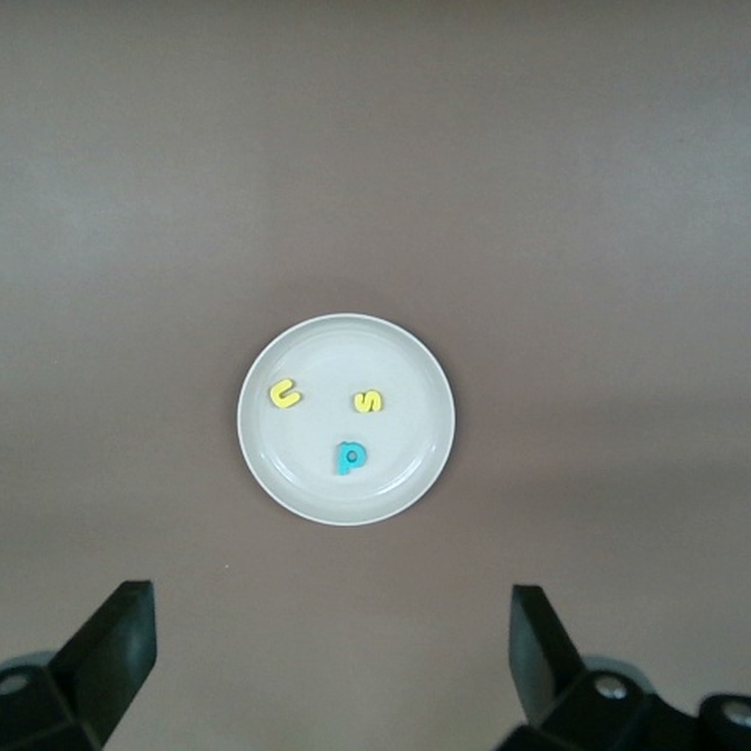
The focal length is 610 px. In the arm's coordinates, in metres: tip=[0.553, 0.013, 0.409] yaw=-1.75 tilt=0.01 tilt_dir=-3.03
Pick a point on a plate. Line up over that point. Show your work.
Plate: pixel (344, 399)
Where the gripper would land: (360, 386)
Error right in the picture: about -0.015 m
Error up in the picture: about -0.013 m
Picture right, in the arm's axes = (cos(yaw), sin(yaw)) = (cos(-1.75), sin(-1.75)) = (-0.178, -0.984)
Picture up, in the arm's axes = (-sin(yaw), cos(yaw)) = (0.984, -0.178)
Move = error right * picture right + error up * picture up = -0.015 * (-0.178, -0.984) + (-0.013) * (0.984, -0.178) = (-0.010, 0.017) m
New position = tip + move = (0.553, 0.013) + (-0.010, 0.017) = (0.543, 0.030) m
Length of the move = sqrt((-0.010)^2 + 0.017^2) = 0.01972 m
Lined up already (within 0.02 m)? 0.01972 < 0.02, so yes
